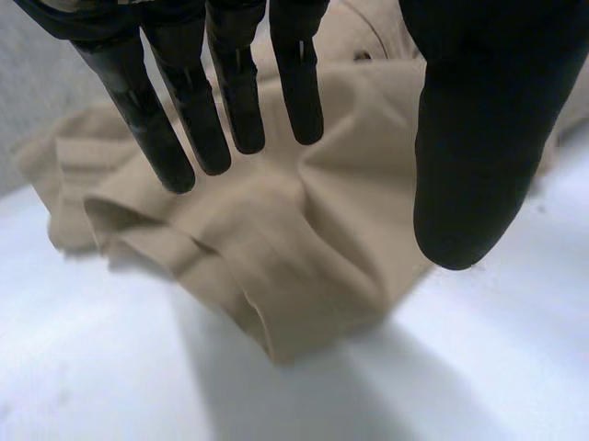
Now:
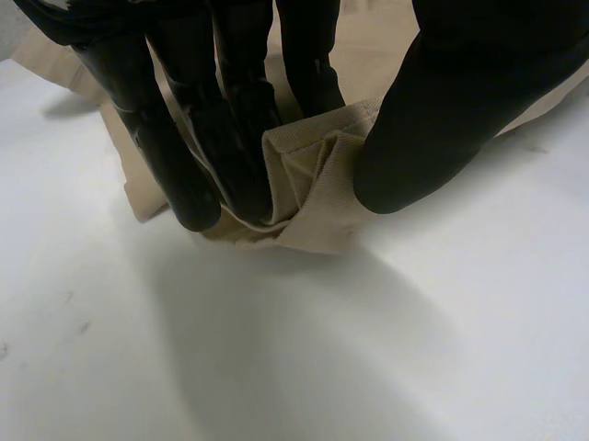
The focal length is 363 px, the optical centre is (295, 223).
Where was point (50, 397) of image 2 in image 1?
out of view
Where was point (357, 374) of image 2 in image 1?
out of view
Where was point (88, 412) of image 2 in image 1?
out of view
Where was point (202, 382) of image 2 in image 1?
out of view
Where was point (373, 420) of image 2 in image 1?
out of view
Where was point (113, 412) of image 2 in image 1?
out of view
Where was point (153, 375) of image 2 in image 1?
out of view
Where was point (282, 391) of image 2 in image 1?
out of view
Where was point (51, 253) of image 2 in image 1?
[67, 329]
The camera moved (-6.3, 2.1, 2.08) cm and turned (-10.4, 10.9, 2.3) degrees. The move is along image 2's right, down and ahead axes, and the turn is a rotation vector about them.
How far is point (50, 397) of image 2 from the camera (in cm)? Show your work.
Match in image 1: out of view, so can't triangulate
Depth by eye ~ 14.1 cm
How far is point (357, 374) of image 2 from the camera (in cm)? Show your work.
Match in image 1: out of view, so can't triangulate
Depth by eye ~ 12.2 cm
